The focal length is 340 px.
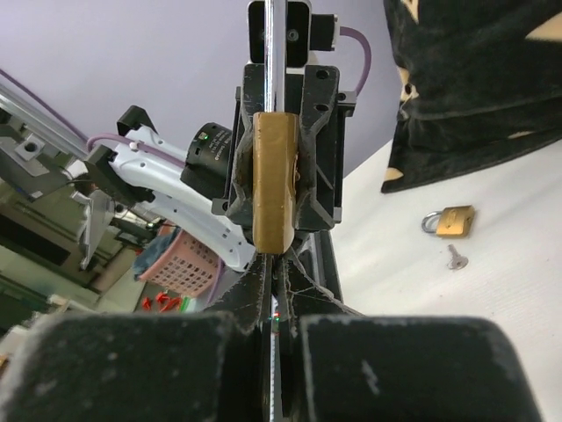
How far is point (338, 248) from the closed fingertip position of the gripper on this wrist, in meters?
0.531

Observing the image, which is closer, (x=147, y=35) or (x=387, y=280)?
(x=387, y=280)

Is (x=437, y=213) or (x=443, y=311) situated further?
(x=437, y=213)

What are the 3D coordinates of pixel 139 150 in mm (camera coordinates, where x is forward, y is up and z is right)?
(398, 71, -165)

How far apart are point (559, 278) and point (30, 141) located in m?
0.992

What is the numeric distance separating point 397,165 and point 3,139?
869 mm

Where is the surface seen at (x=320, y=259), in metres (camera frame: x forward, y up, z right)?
(0.684, -0.095, 0.080)

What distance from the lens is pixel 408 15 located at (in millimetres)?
476

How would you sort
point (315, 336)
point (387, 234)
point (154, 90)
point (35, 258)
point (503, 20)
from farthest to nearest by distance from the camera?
point (35, 258), point (154, 90), point (387, 234), point (503, 20), point (315, 336)

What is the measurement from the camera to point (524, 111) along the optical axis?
1.376ft

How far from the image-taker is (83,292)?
508.7 centimetres

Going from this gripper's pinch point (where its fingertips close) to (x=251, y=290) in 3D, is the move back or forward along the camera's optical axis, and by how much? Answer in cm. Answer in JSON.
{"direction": "back", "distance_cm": 5.6}

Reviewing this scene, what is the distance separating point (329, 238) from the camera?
0.703 m

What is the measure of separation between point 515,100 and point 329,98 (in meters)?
0.346

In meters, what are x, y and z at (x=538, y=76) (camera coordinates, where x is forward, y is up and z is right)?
(0.384, 0.153, 0.291)

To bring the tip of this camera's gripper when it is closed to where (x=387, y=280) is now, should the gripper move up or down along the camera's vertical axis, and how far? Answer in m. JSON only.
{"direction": "down", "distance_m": 0.087}

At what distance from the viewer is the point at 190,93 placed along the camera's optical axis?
2.453 feet

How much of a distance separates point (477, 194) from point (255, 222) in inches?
18.87

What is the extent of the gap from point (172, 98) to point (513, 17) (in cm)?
62.7

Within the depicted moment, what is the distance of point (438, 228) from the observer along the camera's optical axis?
486 millimetres

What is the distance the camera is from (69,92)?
29.54 inches

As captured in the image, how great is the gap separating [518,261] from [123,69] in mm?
778

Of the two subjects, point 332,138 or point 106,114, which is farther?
point 106,114

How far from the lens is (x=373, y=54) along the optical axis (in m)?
0.701

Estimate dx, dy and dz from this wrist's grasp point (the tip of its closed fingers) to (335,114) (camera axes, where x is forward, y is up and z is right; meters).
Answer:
(0.050, 0.074, 0.034)

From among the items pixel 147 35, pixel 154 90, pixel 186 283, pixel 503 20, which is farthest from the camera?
pixel 186 283

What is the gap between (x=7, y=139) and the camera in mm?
783
